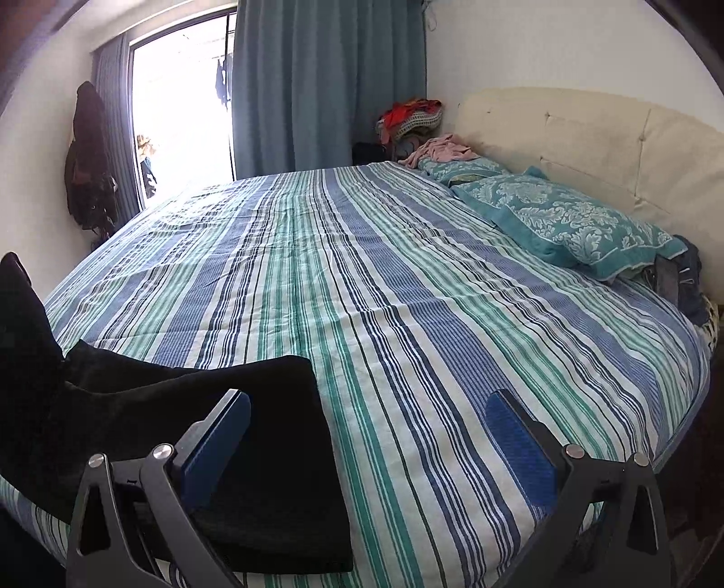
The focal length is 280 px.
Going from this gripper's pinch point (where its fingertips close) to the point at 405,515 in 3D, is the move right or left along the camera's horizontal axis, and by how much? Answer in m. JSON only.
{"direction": "right", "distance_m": 0.025}

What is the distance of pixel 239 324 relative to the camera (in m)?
0.325

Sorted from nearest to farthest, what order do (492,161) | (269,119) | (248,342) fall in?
(248,342), (492,161), (269,119)

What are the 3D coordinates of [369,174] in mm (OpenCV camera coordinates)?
(16, -676, 1261)

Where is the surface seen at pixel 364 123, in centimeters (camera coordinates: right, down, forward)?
(-1.0, -161.4, 199.2)

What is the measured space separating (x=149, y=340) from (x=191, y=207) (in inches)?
36.24

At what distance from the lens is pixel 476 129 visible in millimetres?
1136

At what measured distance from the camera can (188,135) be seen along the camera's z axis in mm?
2065

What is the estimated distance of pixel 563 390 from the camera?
21.9cm

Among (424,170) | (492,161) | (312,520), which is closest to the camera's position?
(312,520)

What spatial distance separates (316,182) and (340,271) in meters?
0.875

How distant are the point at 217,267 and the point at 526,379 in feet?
1.683

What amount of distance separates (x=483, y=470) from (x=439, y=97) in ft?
8.163

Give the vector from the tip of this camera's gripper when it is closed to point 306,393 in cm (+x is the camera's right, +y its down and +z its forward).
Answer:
(-4.6, 2.6, 7.4)

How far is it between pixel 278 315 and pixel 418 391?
0.663ft

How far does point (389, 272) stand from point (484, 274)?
16.0 cm

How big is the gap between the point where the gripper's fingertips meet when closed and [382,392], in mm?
113

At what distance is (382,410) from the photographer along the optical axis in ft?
0.723

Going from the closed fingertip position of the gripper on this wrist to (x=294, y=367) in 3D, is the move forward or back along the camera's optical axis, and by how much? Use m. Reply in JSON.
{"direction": "forward", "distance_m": 0.083}

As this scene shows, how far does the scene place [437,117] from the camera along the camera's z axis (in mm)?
1767

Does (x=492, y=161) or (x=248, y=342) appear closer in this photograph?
(x=248, y=342)

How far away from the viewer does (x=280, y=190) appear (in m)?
1.043

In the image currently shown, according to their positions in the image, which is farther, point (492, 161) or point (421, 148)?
point (421, 148)

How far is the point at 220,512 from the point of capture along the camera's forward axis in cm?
12.9

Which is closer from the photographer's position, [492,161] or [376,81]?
[492,161]

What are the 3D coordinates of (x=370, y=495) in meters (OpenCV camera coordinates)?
(0.003, 0.123, 0.157)

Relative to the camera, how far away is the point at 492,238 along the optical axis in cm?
55.7
